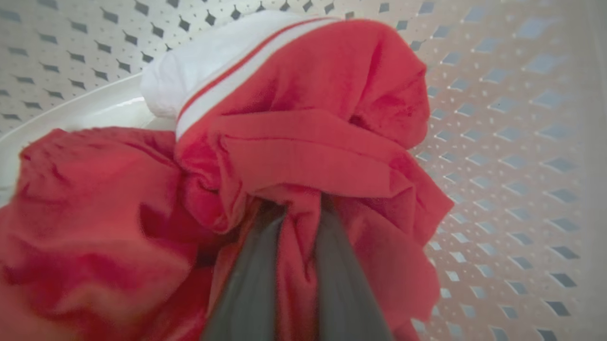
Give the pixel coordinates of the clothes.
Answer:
[308,118]

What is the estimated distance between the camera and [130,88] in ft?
0.46

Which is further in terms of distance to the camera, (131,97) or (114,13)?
(131,97)

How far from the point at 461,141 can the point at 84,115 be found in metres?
0.23

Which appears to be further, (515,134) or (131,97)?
(131,97)

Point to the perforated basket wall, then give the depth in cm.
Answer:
[497,141], 11.2 cm

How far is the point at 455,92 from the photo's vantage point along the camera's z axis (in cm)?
11.8

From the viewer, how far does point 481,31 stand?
93 mm

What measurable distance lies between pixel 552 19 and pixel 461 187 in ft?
0.30

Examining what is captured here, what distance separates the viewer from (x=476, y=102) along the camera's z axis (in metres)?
0.11

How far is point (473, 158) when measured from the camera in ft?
0.42

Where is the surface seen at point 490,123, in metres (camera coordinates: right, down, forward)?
(0.092, -0.020, 0.111)

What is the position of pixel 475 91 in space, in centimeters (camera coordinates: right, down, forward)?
(8.3, -3.5, 10.9)

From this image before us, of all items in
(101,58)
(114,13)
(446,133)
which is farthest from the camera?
(446,133)

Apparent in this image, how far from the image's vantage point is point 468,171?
0.13m

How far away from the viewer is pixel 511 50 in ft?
0.29

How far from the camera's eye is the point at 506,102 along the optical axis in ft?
0.33

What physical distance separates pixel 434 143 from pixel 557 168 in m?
0.06
